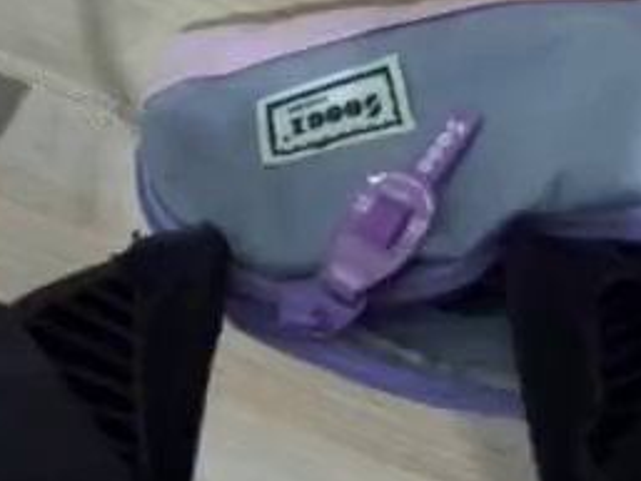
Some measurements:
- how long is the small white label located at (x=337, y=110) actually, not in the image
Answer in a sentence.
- In real life, the small white label located at (x=337, y=110) is about 3.9 centimetres long.
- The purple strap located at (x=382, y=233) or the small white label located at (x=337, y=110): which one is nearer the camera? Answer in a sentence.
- From the camera's viewpoint, the closer of the purple strap located at (x=382, y=233) and the small white label located at (x=337, y=110) is the purple strap.
